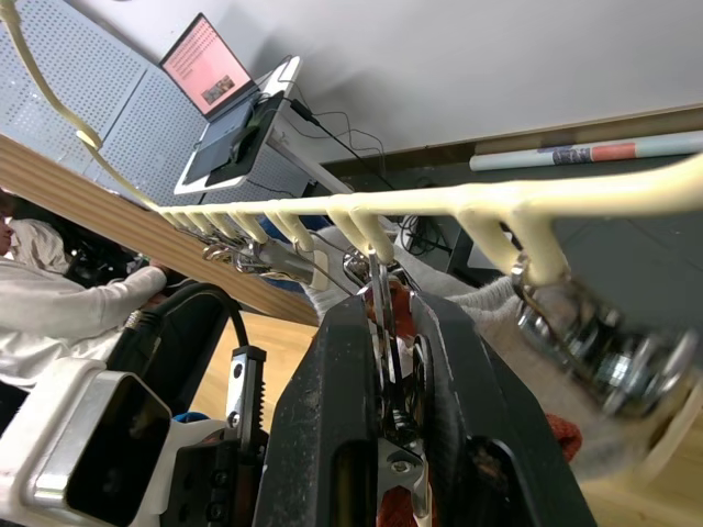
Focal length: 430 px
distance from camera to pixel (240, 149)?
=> Approximately 107.7 centimetres
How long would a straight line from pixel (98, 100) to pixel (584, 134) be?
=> Approximately 153.2 centimetres
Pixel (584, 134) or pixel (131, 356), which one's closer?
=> Pixel (131, 356)
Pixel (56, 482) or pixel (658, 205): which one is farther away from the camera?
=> Pixel (56, 482)
